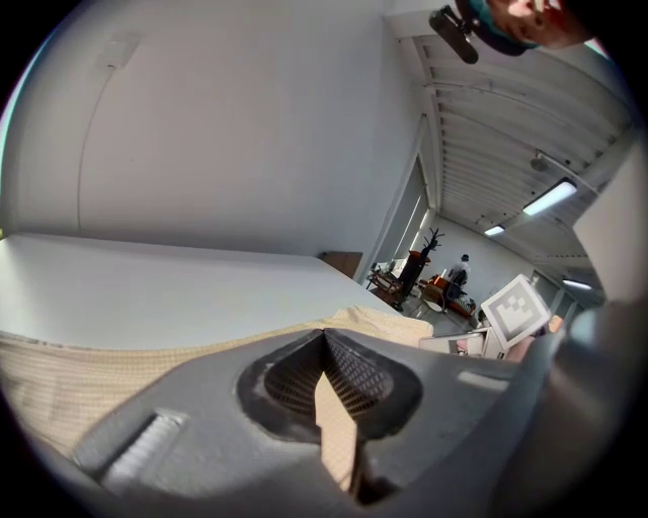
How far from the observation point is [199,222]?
41.8cm

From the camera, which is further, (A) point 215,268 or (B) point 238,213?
(B) point 238,213

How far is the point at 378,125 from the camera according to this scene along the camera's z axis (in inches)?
30.83

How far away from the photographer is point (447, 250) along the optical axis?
3981mm

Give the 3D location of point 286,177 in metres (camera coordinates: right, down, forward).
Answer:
(-0.150, -0.319, 0.572)

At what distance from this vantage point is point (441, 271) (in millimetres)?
4127

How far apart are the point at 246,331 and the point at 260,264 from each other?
0.807 ft

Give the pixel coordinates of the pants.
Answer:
(61, 374)

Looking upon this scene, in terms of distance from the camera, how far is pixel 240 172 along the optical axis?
44.3 cm

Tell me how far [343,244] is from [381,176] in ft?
2.038

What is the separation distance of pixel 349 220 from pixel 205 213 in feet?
2.794

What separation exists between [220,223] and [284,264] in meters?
0.274

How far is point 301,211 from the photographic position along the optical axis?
2.327 feet

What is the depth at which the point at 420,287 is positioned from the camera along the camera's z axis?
430.3cm

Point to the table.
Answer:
[152,294]

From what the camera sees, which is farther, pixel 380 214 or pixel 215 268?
pixel 380 214

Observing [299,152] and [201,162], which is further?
[299,152]

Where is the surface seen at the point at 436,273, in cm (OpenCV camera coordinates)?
(365.3, 57.1, 423.3)

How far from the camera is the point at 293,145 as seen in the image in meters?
0.520
